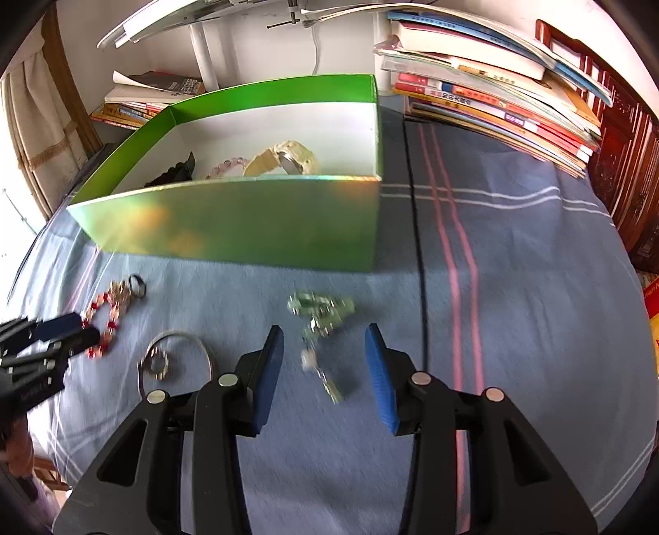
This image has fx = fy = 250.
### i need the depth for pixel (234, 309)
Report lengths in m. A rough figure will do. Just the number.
0.15

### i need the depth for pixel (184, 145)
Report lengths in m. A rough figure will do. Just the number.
0.30

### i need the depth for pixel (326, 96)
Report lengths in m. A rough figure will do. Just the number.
0.24

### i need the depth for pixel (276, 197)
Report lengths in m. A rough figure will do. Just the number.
0.12

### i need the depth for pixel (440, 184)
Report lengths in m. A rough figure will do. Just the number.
0.21

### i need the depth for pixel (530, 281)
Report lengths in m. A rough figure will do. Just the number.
0.14

